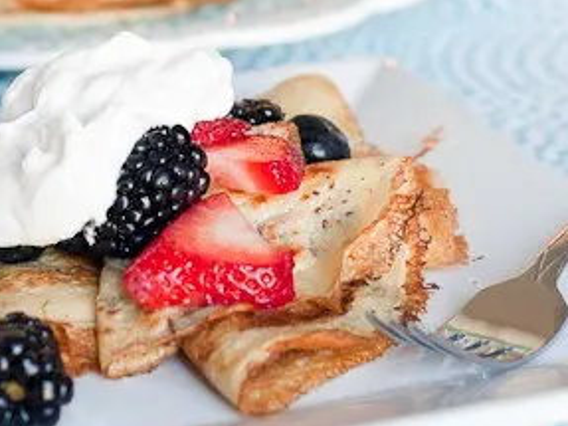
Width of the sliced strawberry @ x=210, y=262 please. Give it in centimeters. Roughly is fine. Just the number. 3
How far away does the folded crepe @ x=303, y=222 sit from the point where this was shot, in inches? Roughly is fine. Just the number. 31
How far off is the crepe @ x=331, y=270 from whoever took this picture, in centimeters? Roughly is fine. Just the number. 76
